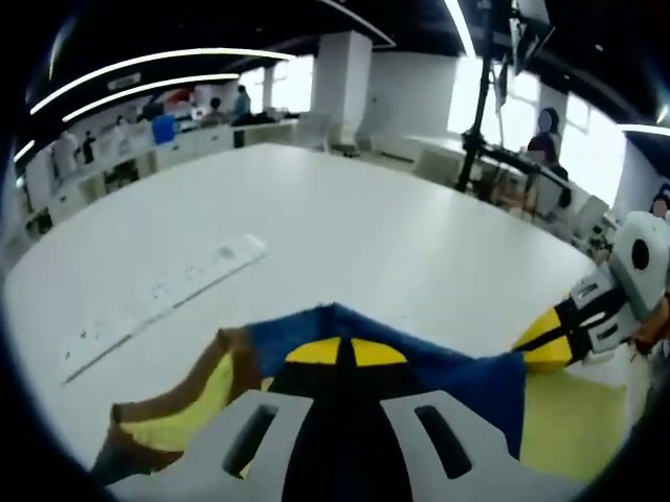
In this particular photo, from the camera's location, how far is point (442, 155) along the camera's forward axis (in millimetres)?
1659

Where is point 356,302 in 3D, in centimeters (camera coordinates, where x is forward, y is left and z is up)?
(18.5, -1.2, -4.8)

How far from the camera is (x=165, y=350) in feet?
0.378

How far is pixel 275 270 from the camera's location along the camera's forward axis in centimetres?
20.9

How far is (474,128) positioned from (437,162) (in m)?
1.303

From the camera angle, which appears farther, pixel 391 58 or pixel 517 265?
pixel 391 58

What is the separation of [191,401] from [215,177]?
18.86 inches

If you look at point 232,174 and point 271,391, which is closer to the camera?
point 271,391

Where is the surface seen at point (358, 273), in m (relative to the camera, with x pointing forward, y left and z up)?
(0.216, -0.015, -0.027)

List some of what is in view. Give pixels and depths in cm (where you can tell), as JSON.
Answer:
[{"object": "long white strip", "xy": [168, 298], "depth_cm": 15.6}, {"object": "white table", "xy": [345, 220], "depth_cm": 30.7}, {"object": "dark stand", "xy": [479, 105], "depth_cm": 49.8}, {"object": "blue cloth", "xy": [471, 382], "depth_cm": 10.9}, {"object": "template", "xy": [572, 423]}, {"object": "band", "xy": [178, 402]}]

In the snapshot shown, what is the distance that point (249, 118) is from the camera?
1990 millimetres

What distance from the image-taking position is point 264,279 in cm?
19.7

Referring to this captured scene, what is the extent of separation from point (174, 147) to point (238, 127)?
771 millimetres

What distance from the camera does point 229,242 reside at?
239mm

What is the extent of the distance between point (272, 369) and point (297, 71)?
5.551 m

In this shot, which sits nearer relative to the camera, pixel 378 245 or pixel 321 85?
pixel 378 245

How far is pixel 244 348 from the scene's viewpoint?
130mm

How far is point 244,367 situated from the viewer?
11.9 centimetres
